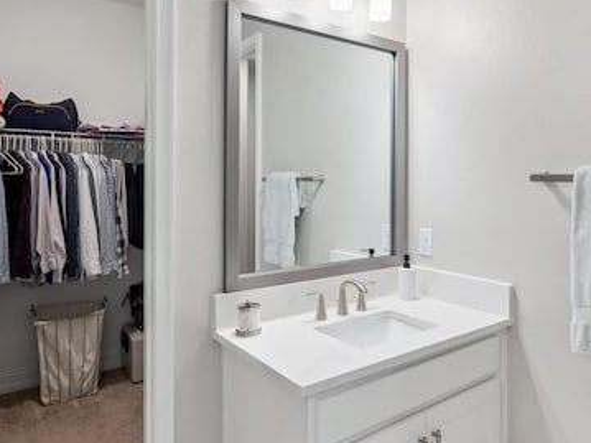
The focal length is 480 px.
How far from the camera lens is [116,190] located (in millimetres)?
3040

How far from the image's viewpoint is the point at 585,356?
1.51 metres

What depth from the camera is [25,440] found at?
8.53 ft

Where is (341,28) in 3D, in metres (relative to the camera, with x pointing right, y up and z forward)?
(0.18, 0.76, 1.83)

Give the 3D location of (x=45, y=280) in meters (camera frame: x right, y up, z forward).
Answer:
(-1.36, -0.31, 2.78)

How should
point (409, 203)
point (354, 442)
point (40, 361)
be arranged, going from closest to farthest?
point (354, 442)
point (409, 203)
point (40, 361)

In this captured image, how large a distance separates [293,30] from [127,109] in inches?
80.0

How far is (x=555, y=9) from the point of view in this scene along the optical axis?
4.93ft

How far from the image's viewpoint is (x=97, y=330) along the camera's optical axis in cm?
312

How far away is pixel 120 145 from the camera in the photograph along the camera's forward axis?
3227mm

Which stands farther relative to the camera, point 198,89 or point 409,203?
point 409,203

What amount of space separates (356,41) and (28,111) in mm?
2068

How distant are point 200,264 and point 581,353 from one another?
1207mm

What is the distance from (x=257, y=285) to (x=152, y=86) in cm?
74

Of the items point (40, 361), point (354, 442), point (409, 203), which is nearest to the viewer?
point (354, 442)

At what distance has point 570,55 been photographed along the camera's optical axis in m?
1.48

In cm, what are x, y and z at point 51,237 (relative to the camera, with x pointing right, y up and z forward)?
(-131, -8, 272)

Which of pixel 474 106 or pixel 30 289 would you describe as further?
pixel 30 289

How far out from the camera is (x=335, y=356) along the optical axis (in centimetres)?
140

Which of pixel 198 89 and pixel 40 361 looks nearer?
pixel 198 89

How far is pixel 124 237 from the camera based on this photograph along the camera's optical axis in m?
3.04

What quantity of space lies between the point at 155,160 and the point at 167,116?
0.14m

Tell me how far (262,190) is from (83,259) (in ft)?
4.95
